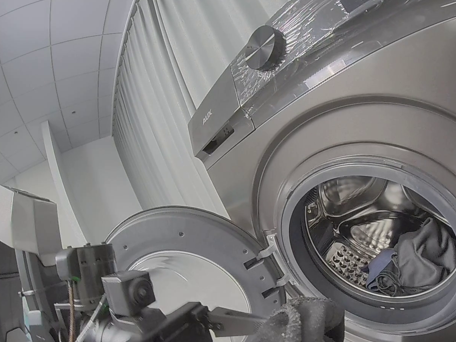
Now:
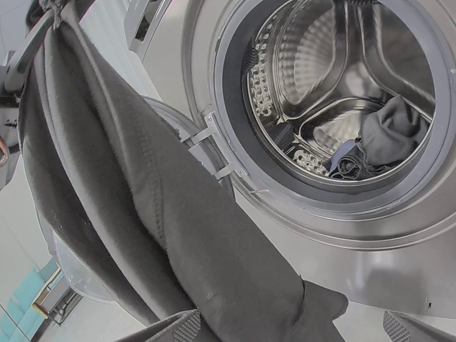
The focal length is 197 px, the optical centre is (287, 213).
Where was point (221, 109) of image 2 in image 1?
[285, 238]
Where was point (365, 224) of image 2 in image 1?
[398, 337]
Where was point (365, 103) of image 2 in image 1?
[399, 214]
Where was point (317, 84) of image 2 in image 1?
[358, 193]
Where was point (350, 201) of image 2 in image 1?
[387, 320]
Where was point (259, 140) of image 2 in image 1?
[311, 257]
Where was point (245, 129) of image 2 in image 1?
[302, 252]
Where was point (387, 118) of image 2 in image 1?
[420, 245]
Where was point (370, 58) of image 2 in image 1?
hidden
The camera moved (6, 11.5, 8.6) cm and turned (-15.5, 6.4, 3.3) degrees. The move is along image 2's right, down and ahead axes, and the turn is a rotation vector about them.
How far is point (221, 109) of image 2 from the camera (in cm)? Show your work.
Same point in image 1: (285, 238)
Lens distortion: too large to triangulate
Estimated depth ≈ 28.3 cm
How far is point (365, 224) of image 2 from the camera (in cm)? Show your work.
Same point in image 1: (398, 337)
Lens distortion: too large to triangulate
Estimated depth ≈ 30.0 cm
